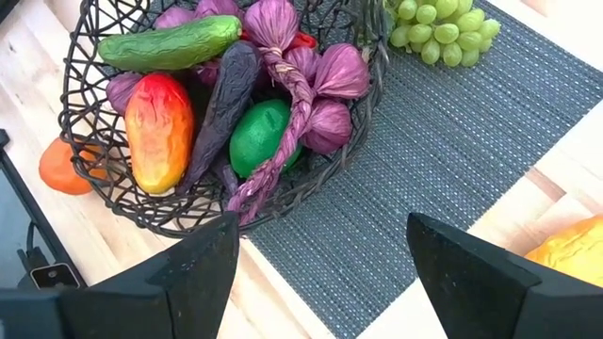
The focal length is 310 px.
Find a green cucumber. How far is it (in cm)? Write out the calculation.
Pixel: (171, 48)
Edge pixels: (168, 28), (176, 68)
Span in the image = √((176 − 168)² + (68 − 28)²) = 41 px
Real span ≈ 3.6 cm
Depth = focal length × real span ÷ span in the image = 310 × 3.6 ÷ 41 = 27.2 cm
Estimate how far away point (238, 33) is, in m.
0.260
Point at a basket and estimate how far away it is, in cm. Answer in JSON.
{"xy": [337, 20], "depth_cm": 32.0}
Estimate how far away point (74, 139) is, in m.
0.294
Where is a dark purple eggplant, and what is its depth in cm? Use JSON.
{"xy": [241, 57], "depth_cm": 22.3}
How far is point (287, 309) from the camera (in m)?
0.329
